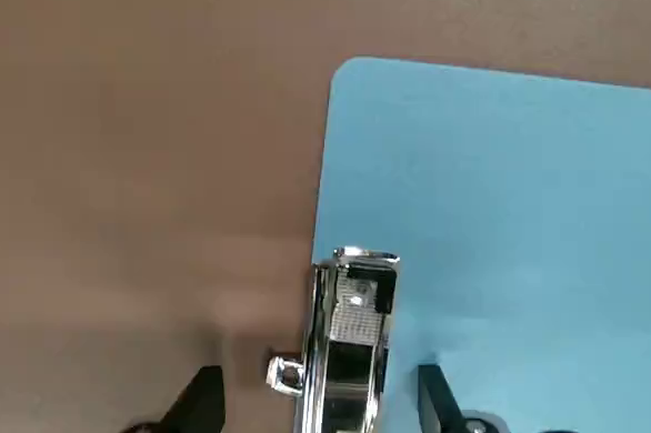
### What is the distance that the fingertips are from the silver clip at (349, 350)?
0.9 inches

